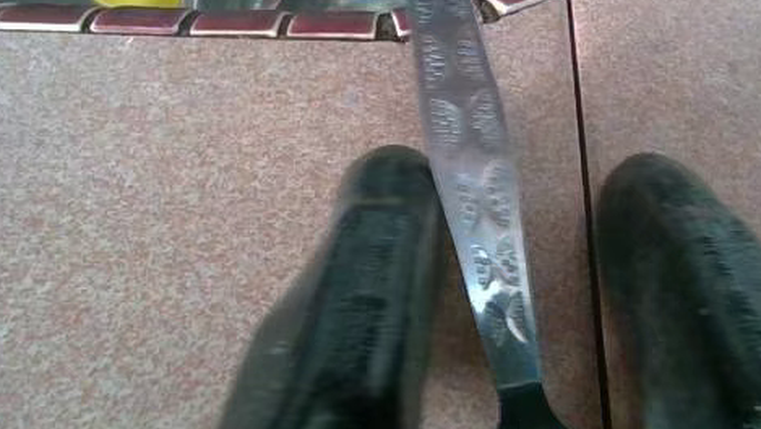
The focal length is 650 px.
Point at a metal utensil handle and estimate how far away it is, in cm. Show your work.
Pixel: (461, 109)
Edges: (421, 102), (497, 86)
Apparent span = sqrt((497 - 421)^2 + (102 - 86)^2) = 78 px
Actual span ≈ 1.2 cm
Distance = focal length * actual span / apparent span = 650 * 1.2 / 78 = 10.0 cm
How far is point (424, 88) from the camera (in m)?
0.104
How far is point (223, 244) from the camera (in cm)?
10.0
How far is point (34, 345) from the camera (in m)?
0.090
